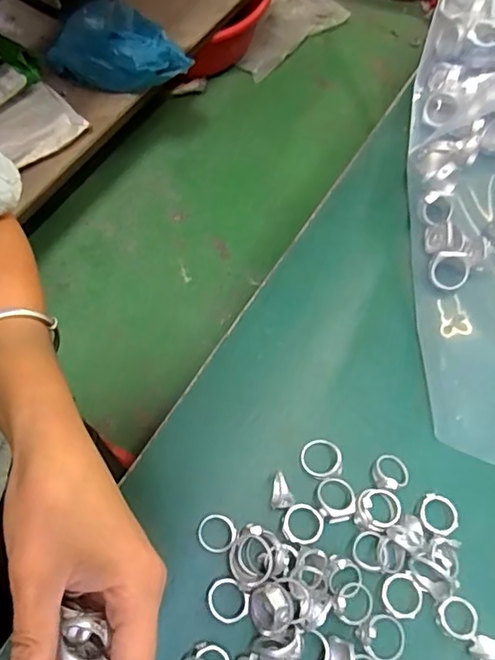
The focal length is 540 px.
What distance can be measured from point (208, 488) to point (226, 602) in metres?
0.061

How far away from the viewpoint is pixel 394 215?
0.412 m

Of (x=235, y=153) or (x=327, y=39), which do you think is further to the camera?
(x=327, y=39)

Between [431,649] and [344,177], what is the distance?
30.8 cm

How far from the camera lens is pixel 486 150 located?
0.442 metres

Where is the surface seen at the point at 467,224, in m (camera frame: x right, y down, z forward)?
(0.154, -0.075, 0.408)

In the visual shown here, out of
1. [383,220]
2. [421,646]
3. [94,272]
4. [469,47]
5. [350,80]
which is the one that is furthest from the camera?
[350,80]

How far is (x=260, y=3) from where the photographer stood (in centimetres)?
126.6

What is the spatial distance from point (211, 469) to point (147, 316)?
0.861 meters

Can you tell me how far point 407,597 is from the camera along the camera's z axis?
0.305 metres

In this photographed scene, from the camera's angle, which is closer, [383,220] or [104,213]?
[383,220]

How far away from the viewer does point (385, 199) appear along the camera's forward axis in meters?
0.417

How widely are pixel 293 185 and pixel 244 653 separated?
1.170 meters

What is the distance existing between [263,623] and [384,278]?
23.1cm

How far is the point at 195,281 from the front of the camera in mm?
1182

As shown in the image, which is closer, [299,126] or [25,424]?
[25,424]

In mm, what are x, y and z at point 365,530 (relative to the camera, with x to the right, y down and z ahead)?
(65, 114, 317)

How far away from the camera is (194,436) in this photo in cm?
33.2

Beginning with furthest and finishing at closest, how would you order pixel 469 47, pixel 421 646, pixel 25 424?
pixel 469 47 > pixel 421 646 > pixel 25 424

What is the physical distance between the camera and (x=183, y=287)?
118.0cm

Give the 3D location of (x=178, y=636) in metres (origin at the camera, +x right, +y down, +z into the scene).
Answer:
(-0.038, 0.164, 0.285)

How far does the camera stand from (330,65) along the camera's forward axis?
4.810 ft

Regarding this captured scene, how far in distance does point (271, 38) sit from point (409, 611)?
1.458 m
